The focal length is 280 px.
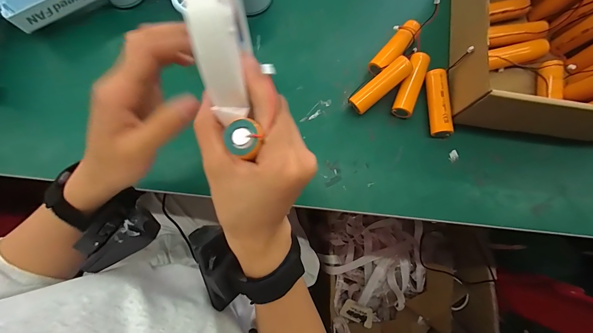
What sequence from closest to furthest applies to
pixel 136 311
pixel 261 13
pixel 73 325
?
pixel 73 325
pixel 136 311
pixel 261 13

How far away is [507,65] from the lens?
0.320 meters

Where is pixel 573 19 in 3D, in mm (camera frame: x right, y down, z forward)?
(296, -157, 300)

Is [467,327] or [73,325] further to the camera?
[467,327]

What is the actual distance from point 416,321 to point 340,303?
0.203 m

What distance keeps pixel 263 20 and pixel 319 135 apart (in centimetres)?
16.3

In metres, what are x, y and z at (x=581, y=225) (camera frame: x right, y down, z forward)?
(0.294, 0.061, 0.291)

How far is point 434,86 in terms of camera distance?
11.98 inches

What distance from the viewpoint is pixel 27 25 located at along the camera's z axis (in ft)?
1.056

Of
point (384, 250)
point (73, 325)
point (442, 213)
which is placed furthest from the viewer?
point (384, 250)

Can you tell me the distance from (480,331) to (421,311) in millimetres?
145

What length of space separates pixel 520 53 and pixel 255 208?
13.61 inches

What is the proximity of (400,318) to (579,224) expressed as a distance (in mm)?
544

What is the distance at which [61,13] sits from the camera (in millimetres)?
331

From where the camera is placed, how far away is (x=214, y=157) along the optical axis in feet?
0.560

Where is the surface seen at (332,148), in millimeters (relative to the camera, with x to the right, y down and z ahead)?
(40, -20, 312)

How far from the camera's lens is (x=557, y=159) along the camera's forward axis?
1.004ft

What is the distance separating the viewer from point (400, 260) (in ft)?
2.291

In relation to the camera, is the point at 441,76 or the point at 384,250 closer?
the point at 441,76

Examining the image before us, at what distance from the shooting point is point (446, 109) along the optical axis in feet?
0.972

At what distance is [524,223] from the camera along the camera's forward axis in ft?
0.960

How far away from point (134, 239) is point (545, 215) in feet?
1.303

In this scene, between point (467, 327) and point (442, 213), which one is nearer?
point (442, 213)
